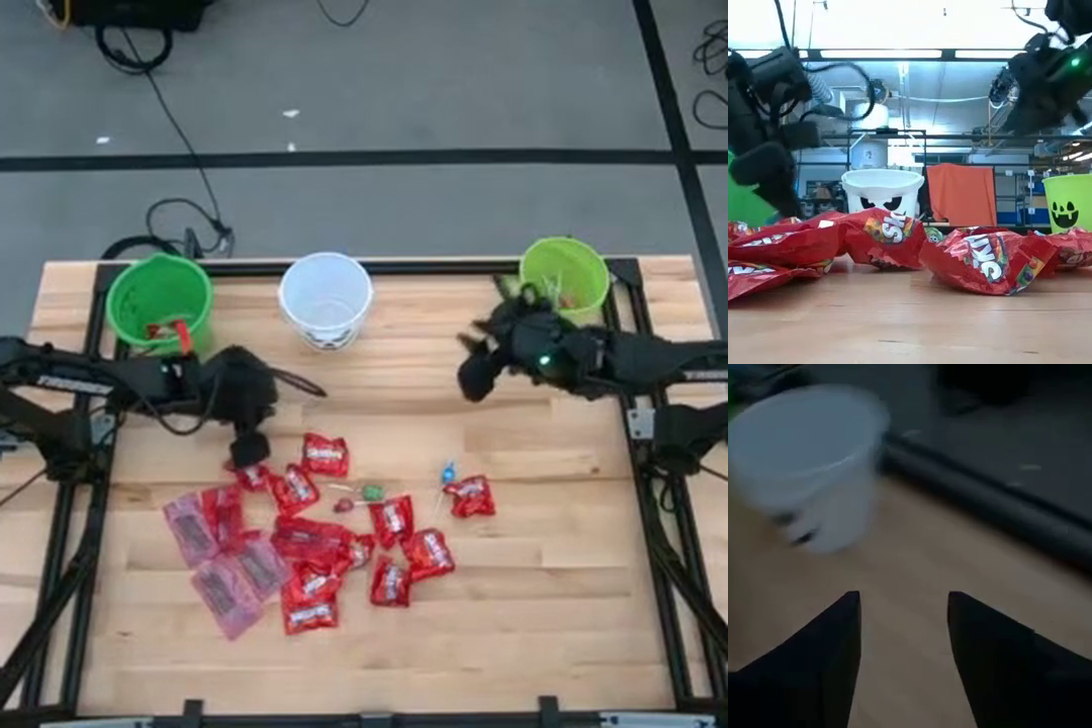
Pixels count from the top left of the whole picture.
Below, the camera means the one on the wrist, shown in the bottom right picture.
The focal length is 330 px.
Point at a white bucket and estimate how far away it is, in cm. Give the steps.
Pixel: (803, 455)
Endpoints: (784, 534), (811, 386)
Span in pixels = √((811 - 784)² + (534 - 386)²) = 150 px
Actual span ≈ 16.0 cm
Distance from the camera = focal length × actual span / span in pixels = 330 × 16.0 / 150 = 35.2 cm
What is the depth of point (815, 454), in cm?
36.8
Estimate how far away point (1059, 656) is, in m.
0.063
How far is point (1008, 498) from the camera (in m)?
0.367
